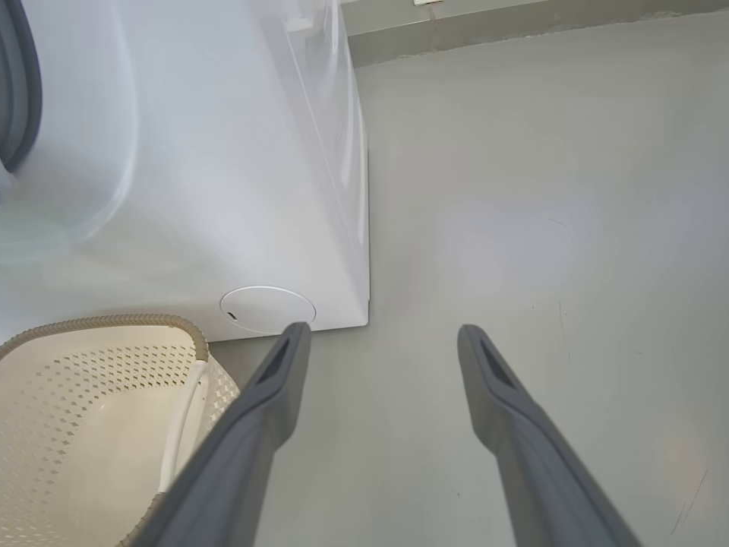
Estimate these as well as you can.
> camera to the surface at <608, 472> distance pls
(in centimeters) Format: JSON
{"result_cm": 32.8}
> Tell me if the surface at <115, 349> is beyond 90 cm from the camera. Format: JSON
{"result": false}
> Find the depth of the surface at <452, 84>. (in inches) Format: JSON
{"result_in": 30.1}
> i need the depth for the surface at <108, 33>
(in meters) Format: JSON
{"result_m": 0.205}
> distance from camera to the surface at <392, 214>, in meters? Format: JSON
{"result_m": 0.575}
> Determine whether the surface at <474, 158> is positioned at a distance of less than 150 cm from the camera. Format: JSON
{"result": true}
